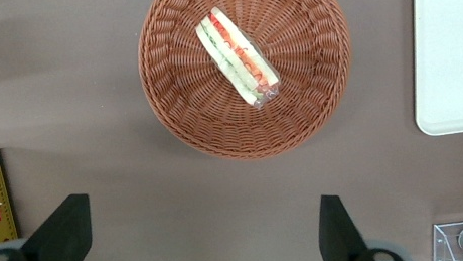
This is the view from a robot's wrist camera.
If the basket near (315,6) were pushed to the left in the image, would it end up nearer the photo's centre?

Yes.

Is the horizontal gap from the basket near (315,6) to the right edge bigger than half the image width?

No.

